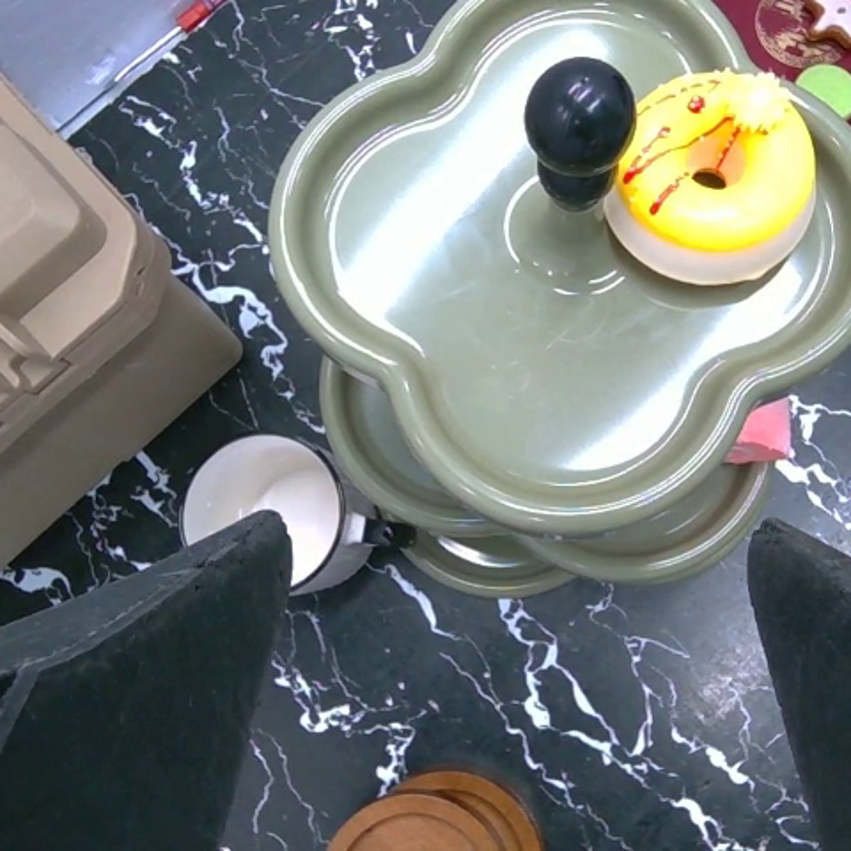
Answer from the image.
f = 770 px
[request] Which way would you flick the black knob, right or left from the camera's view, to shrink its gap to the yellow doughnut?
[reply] right
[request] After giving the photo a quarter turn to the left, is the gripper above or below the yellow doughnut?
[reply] below
